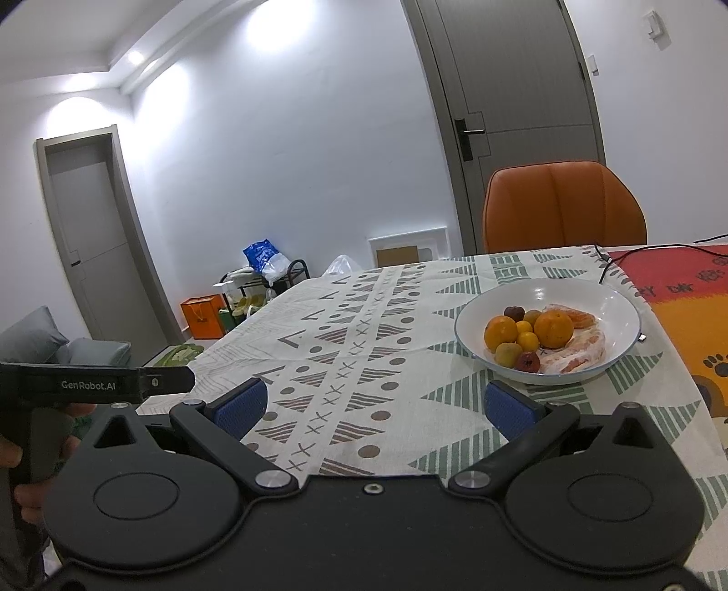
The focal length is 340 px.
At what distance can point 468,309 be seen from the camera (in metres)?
0.387

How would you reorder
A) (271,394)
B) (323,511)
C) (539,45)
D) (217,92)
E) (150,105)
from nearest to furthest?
(323,511), (271,394), (539,45), (217,92), (150,105)

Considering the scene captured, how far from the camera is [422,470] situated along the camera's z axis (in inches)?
9.27

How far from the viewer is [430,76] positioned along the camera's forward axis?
4.897 ft

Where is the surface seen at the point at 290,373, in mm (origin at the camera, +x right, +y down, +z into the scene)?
(-107, 94, 419)

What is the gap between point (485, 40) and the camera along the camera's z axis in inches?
51.93

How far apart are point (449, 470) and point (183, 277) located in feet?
9.554

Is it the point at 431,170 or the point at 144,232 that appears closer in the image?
the point at 431,170

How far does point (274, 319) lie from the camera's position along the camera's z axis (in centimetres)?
60.5

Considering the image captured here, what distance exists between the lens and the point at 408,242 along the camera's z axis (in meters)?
1.891

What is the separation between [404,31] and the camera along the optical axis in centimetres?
140.8

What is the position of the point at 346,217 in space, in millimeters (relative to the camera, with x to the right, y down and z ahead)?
(-163, -495, 1970)

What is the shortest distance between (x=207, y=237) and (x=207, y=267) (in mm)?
242

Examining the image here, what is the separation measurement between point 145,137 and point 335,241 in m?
1.964

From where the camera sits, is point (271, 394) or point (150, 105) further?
point (150, 105)

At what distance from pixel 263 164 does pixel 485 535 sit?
2.258 meters

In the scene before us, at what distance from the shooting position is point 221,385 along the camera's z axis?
419mm

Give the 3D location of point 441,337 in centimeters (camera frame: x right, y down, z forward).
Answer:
(8.2, 4.4, 41.0)

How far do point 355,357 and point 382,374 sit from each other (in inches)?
2.35

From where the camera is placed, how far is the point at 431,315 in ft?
1.526

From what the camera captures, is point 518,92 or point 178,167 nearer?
point 518,92

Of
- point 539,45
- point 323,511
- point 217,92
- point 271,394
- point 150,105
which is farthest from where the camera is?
point 150,105

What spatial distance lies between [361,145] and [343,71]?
1.525ft
